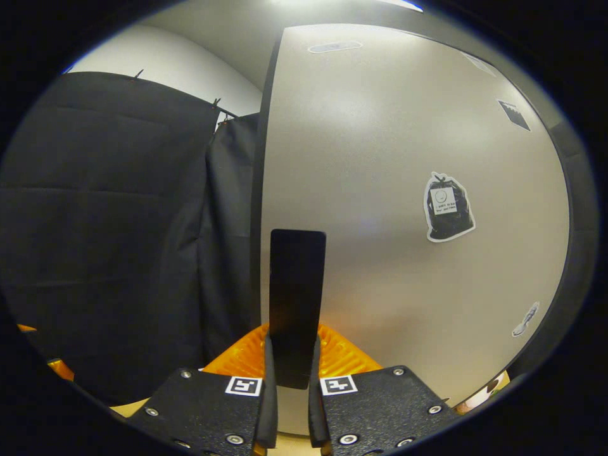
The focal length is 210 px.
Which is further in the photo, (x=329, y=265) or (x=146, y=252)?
(x=146, y=252)

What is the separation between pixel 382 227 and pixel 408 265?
37 millimetres

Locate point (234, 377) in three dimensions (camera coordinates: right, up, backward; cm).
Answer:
(-2.8, -7.1, -5.9)

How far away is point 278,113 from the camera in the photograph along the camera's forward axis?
0.157 m

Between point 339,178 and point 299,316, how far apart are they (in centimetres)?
10.9

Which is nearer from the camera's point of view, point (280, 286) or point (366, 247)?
point (280, 286)

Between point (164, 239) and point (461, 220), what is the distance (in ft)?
2.223

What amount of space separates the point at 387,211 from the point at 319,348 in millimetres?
109

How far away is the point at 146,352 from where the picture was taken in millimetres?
375

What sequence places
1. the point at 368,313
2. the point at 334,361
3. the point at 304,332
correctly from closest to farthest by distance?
the point at 334,361
the point at 304,332
the point at 368,313

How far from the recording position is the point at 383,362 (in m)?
0.130

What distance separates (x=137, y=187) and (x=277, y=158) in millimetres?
551

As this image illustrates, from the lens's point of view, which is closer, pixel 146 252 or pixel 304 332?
pixel 304 332

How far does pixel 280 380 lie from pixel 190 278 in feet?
1.838

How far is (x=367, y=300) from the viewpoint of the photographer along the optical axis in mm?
136

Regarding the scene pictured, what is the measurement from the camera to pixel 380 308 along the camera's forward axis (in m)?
0.134

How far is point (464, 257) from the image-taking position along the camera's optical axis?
11.7 centimetres

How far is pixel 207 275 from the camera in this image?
539 mm

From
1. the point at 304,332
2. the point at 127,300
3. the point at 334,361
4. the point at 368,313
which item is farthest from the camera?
the point at 127,300

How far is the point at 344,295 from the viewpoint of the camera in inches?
5.57

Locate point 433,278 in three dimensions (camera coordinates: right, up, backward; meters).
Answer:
(0.096, -0.041, -0.124)

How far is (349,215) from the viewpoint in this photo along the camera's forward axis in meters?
0.140

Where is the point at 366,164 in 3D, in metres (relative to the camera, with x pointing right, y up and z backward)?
(0.046, 0.052, -0.137)
